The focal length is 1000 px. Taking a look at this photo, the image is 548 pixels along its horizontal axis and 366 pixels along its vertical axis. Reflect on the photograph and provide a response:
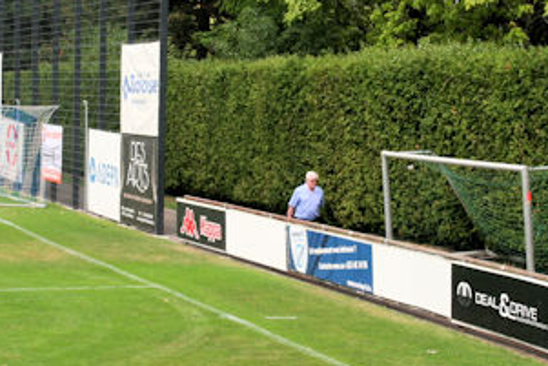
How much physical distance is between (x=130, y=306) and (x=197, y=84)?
15131mm

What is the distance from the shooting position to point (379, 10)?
105 ft

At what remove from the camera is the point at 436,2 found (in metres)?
29.7

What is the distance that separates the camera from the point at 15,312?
13.5 metres

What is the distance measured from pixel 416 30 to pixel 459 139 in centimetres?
1349

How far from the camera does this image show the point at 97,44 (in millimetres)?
26612

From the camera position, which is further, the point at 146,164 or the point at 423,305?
the point at 146,164

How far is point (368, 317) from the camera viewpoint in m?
14.0

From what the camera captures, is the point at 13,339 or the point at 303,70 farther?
the point at 303,70

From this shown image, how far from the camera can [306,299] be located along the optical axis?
1530cm

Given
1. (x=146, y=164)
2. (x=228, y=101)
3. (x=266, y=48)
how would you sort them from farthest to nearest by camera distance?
(x=266, y=48), (x=228, y=101), (x=146, y=164)

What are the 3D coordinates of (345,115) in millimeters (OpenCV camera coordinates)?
(1537, -1461, 21600)

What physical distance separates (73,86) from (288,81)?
7116mm

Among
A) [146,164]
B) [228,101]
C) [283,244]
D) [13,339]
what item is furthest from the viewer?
[228,101]

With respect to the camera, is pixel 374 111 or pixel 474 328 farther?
pixel 374 111

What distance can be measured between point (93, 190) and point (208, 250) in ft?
22.2

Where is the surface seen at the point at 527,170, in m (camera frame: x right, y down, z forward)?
(3.51, -0.18, 13.94)

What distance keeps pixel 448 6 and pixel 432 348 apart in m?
19.1

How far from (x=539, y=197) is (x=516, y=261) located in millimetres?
1869

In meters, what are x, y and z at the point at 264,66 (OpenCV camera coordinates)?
(-0.23, -2.92, 24.86)

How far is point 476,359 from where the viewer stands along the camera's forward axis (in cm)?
1171

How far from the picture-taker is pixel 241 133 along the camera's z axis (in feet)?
85.6

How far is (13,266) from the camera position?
17.4 m
